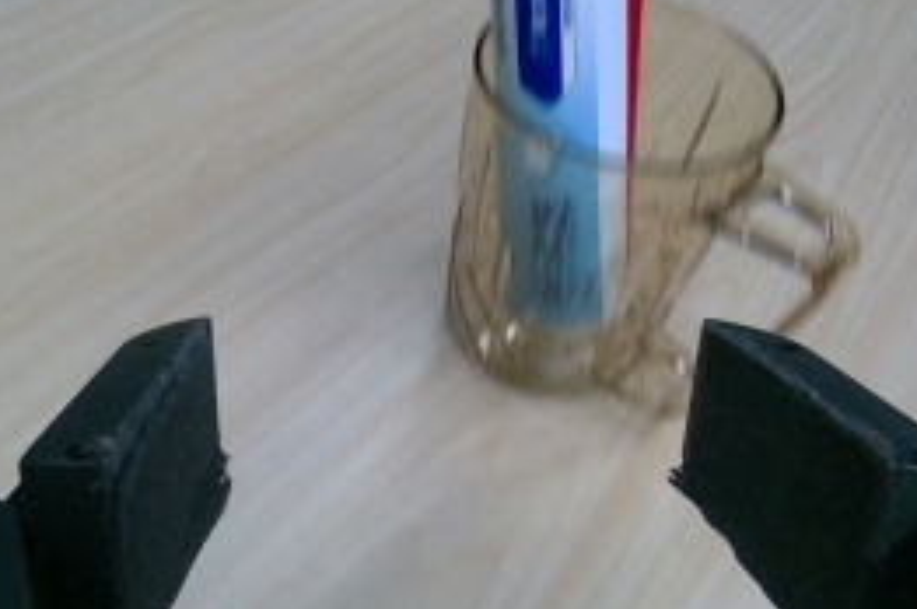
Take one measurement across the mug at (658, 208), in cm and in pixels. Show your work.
Actual size ≈ 12.2 cm
Opposite edges: (641, 405), (677, 8)
Apparent size = sqrt((677 - 641)^2 + (405 - 8)^2) = 399 px
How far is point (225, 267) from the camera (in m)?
0.276
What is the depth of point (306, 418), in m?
0.239
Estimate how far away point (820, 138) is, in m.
0.344
